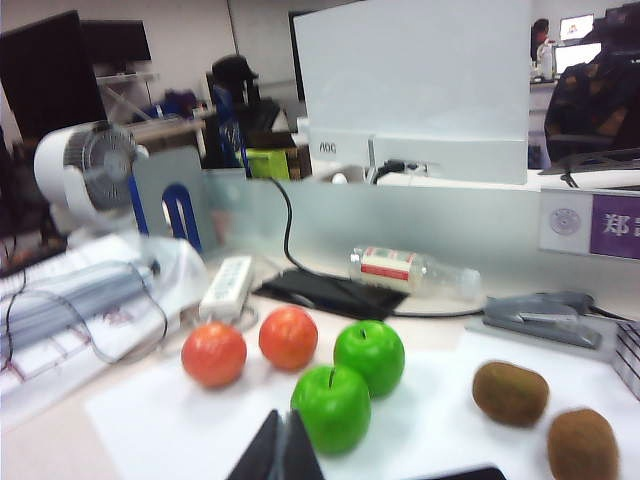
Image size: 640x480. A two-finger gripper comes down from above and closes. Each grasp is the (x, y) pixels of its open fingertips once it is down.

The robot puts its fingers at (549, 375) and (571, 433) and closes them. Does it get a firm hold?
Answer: No

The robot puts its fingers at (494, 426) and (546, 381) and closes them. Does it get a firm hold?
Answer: Yes

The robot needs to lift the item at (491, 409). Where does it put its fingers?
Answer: [[462, 395], [560, 403]]

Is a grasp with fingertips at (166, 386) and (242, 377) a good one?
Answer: No

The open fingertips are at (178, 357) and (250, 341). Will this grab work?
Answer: Yes

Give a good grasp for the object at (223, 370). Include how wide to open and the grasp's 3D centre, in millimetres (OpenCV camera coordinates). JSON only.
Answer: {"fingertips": [[178, 359], [248, 350]], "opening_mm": 87, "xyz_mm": [-138, 143, 562]}

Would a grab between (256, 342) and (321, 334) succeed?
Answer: Yes

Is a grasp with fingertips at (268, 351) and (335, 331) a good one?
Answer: No

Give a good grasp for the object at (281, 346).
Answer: [[256, 339], [321, 336]]

